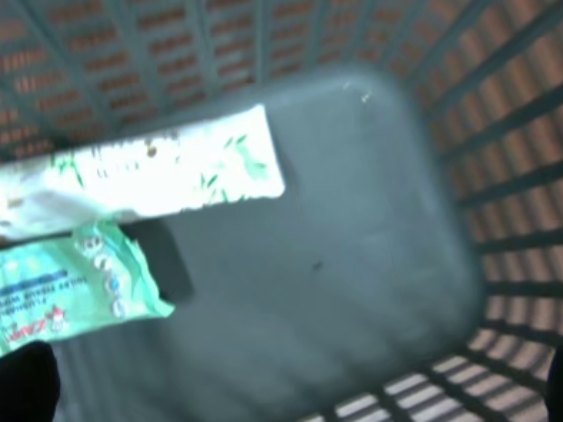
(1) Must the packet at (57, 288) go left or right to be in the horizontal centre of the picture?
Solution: Right.
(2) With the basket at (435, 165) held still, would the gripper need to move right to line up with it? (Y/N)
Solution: Y.
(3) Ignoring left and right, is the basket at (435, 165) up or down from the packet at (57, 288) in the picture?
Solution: Up.
